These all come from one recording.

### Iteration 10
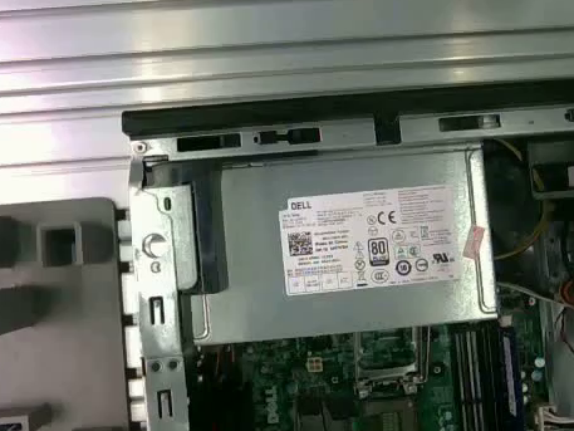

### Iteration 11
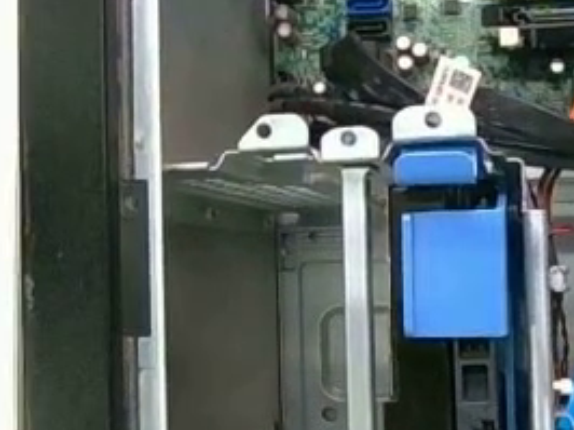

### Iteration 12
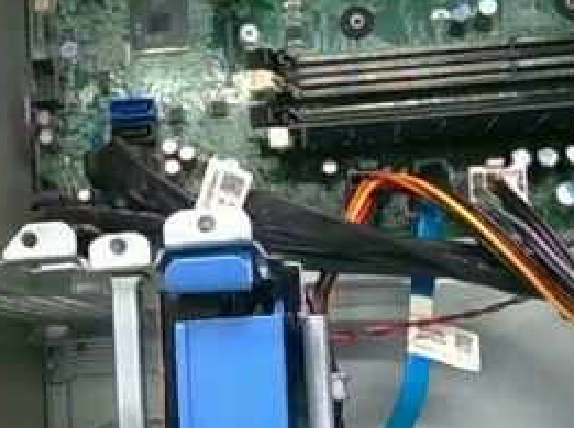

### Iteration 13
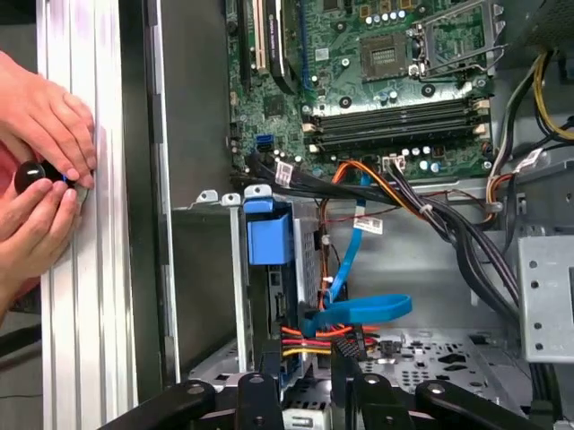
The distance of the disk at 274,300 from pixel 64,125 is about 38 cm.
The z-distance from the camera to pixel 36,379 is 123 cm.
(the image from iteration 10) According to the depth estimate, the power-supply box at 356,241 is 22 cm from the camera.
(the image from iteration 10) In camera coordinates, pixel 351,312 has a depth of 22 cm.
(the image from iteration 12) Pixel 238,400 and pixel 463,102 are 18 cm apart.
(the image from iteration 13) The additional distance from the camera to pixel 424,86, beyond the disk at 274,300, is 10 cm.
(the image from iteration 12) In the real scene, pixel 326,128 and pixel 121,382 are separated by 15 cm, point to point.
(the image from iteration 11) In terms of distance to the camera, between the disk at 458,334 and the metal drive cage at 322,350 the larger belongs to the metal drive cage.
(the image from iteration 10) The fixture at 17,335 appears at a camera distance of 36 cm.
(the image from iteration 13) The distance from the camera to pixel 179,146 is 26 cm.
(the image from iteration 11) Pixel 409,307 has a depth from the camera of 18 cm.
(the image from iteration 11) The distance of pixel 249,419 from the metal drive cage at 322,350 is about 5 cm.
